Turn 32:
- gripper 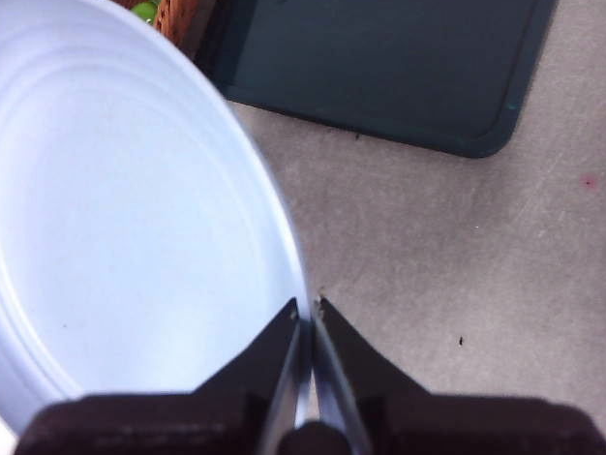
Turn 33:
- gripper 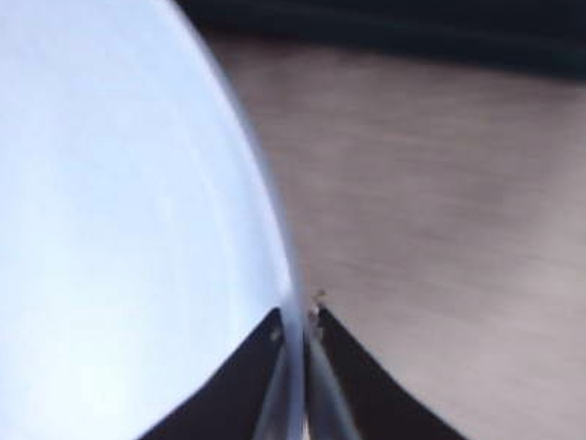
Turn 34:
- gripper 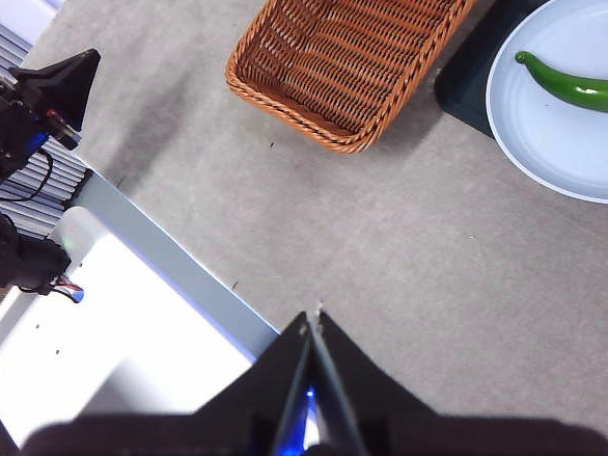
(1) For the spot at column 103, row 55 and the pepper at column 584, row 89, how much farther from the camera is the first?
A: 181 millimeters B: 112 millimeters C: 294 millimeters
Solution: C
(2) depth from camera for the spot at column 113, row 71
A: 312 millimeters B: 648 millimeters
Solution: B
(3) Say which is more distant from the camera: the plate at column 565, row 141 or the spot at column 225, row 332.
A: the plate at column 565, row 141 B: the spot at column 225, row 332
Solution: B
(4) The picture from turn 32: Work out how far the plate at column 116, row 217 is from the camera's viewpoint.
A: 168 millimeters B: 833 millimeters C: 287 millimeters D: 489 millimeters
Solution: A
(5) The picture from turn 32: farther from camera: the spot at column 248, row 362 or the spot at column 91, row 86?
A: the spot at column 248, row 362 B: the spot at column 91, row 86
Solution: B
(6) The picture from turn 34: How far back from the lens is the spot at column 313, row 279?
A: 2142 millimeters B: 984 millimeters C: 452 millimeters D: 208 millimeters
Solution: C
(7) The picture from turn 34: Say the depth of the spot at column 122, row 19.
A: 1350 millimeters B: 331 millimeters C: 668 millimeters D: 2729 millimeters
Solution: C
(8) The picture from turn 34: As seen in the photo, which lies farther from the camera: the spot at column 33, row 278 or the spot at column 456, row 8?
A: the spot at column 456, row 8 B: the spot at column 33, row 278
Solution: B
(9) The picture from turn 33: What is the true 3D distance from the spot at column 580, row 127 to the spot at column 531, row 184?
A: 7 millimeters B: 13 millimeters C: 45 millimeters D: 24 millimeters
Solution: D
